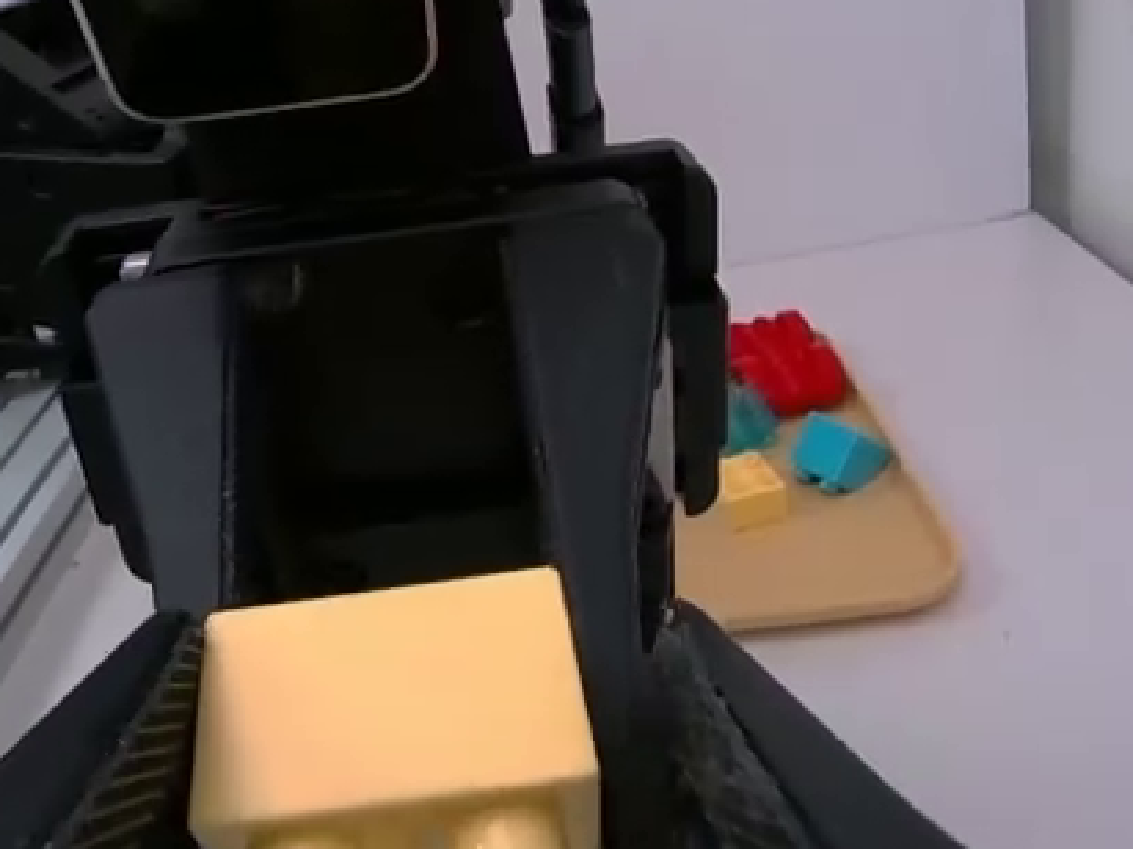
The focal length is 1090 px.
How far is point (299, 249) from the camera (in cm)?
14.7
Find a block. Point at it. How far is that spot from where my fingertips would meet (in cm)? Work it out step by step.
Where the fingertips would meet: at (427, 665), depth ≈ 9.5 cm
Block: at (395, 740), depth ≈ 8.5 cm
Ahead = object depth - fingertip depth = 8.5 - 9.5 = -1.0 cm
Right of the fingertips ≈ -0.3 cm
Down from the fingertips ≈ 0.2 cm
Total distance = sqrt(ahead^2 + right^2 + down^2) = sqrt((-1.0)^2 + (-0.3)^2 + 0.2^2) = 1.1 cm
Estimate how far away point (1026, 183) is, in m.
0.794
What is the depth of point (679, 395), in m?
0.170
